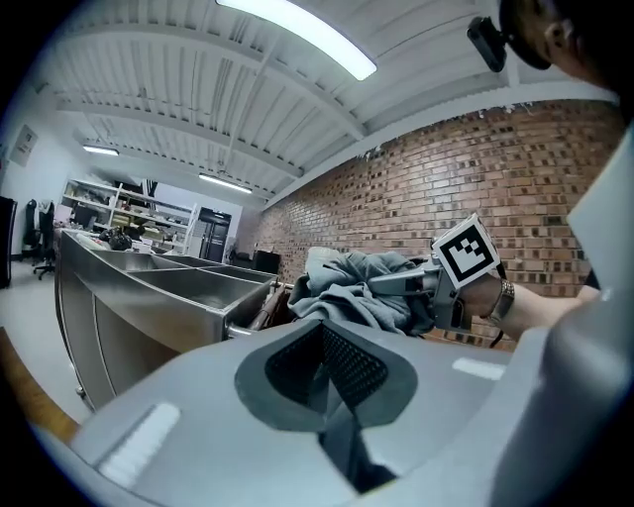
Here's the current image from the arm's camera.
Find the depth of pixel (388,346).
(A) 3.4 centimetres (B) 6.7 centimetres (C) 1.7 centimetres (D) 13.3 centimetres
B

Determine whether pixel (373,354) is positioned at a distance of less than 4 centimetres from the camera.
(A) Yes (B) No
B

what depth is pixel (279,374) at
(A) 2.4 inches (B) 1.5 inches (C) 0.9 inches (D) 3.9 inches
A

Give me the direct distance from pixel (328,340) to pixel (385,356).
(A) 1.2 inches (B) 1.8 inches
B

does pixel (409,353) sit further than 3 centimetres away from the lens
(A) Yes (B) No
A

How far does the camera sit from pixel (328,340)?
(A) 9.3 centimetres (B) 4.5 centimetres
A

